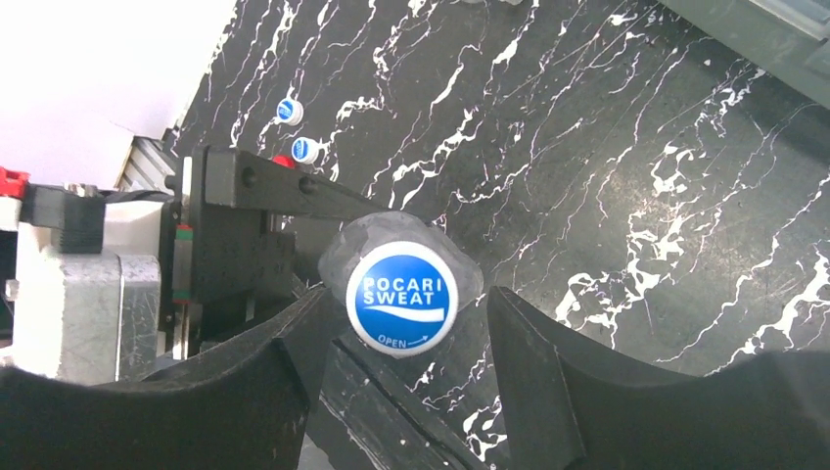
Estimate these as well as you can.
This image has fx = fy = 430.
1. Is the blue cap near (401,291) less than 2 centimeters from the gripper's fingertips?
No
